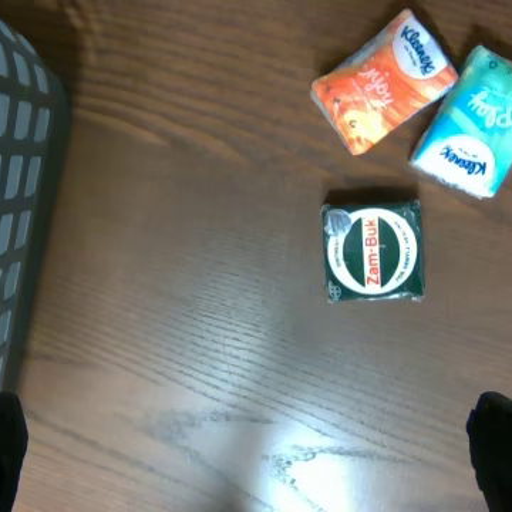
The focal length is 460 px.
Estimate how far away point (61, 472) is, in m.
0.389
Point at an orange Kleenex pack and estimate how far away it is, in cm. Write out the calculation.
Pixel: (398, 73)
Edges: (330, 120), (437, 43)
Size in the image = √((437 − 330)² + (120 − 43)²) = 132 px
Physical size ≈ 7.4 cm
Distance = focal length × physical size / size in the image = 460 × 7.4 / 132 = 25.8 cm
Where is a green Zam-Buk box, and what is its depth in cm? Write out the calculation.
Pixel: (373, 233)
Edges: (325, 254), (421, 250)
Size in the image = √((421 − 325)² + (254 − 250)²) = 96 px
Physical size ≈ 6.0 cm
Distance = focal length × physical size / size in the image = 460 × 6.0 / 96 = 28.8 cm
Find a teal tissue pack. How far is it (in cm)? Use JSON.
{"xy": [499, 98], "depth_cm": 26.3}
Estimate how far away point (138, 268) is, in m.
0.351
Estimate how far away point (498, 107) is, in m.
0.264
